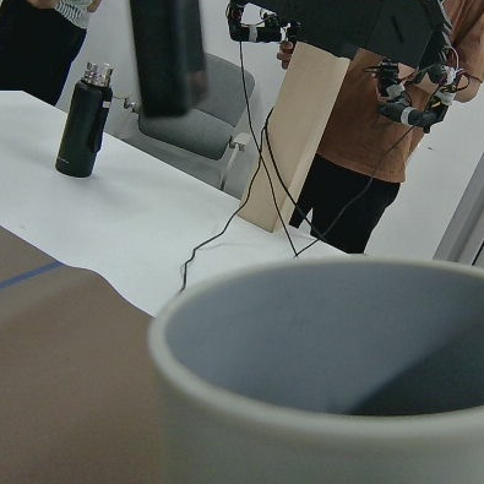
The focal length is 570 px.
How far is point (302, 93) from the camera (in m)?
1.149
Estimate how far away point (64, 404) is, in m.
0.457
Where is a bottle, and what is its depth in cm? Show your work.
Position in the image: (82, 123)
Opposite edges: (72, 176), (100, 65)
Apparent span = sqrt((100 - 72)^2 + (176 - 65)^2) = 114 px
True span: about 22.7 cm
Distance from the camera = focal length * true span / apparent span = 570 * 22.7 / 114 = 113.5 cm
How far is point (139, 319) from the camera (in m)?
0.595
